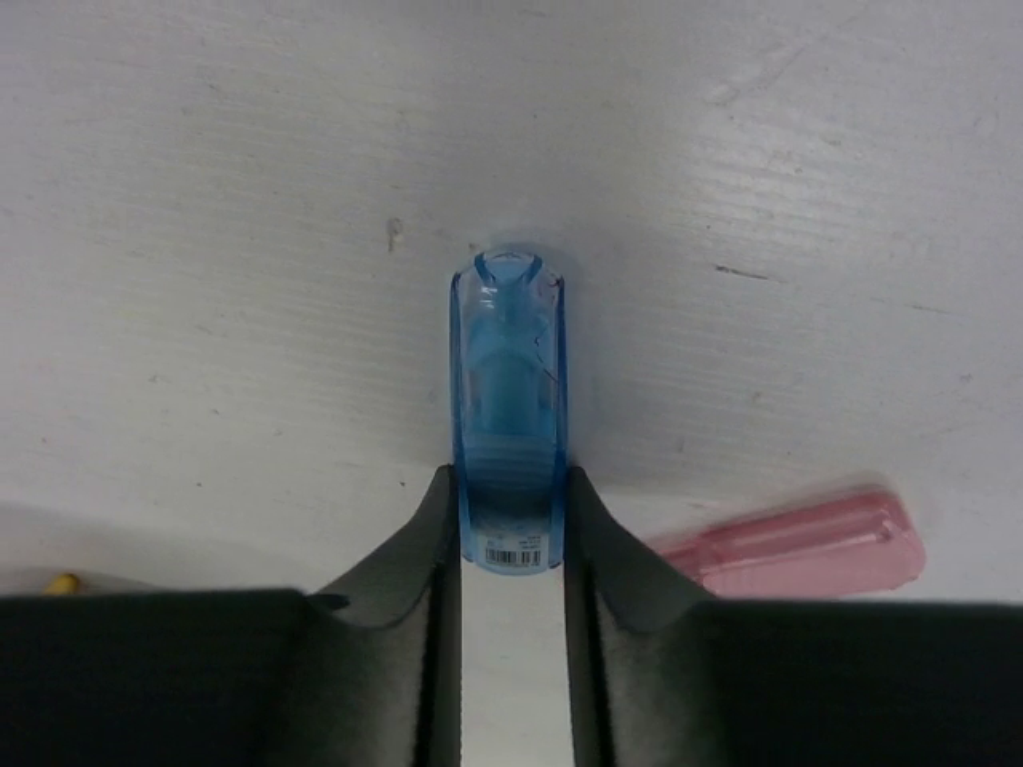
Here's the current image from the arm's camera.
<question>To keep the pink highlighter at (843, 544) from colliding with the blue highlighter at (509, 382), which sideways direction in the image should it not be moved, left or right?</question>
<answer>left</answer>
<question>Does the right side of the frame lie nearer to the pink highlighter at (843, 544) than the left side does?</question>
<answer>yes</answer>
